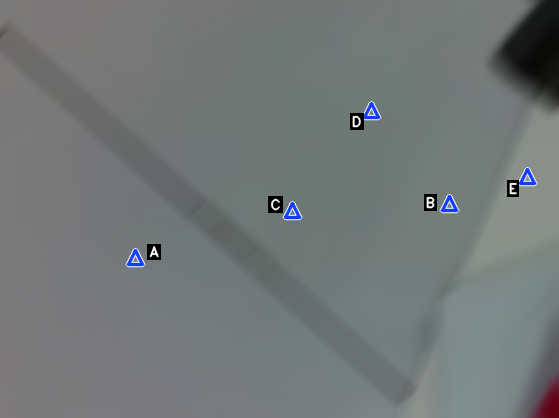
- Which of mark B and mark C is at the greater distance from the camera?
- Mark B
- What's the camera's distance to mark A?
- 15.0 in
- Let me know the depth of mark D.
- 18.5 in
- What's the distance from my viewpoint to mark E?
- 20.7 in
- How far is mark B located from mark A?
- 8.0 in
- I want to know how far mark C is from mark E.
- 6.5 in
